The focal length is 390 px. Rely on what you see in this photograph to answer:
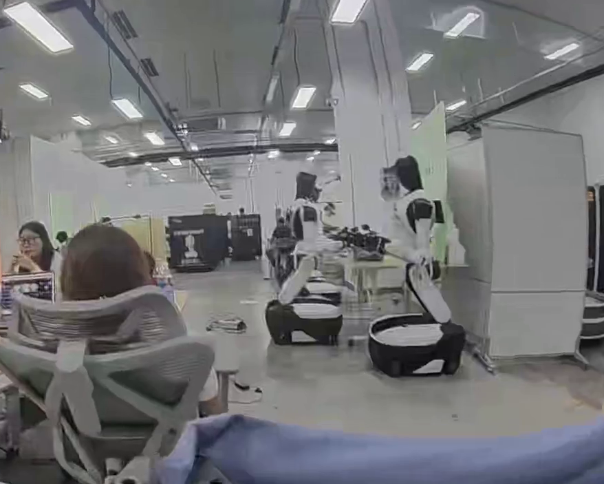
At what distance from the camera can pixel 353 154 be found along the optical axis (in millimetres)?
5634

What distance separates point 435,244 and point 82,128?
21.561 ft

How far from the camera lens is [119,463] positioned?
759mm

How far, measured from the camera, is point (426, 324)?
2.783 meters

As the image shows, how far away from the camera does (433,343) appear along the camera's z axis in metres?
2.598

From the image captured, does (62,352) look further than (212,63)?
No

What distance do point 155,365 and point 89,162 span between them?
7387 mm

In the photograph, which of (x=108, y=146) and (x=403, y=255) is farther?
(x=108, y=146)

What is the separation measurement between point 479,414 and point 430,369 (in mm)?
626

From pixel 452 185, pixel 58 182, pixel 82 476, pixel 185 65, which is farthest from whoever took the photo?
pixel 185 65

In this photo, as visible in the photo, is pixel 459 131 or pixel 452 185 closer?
pixel 452 185

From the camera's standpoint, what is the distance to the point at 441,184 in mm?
3433

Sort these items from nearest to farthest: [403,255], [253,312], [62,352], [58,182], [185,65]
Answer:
[62,352], [403,255], [253,312], [58,182], [185,65]

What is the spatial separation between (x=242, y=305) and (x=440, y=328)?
2.803 metres

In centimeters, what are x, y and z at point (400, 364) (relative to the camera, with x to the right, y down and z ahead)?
(72.4, 82.0, 267.1)

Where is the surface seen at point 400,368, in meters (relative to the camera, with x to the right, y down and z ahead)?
(0.731, 0.854, 2.683)

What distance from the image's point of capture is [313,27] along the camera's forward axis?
5.906 m

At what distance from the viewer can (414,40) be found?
612.1cm

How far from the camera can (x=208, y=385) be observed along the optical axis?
2.900 feet

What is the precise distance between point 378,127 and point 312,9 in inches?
84.48

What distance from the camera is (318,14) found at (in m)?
5.740

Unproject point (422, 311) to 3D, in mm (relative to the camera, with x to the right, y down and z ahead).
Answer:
(1015, 532, 3176)

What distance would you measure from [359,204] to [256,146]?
2.652 m
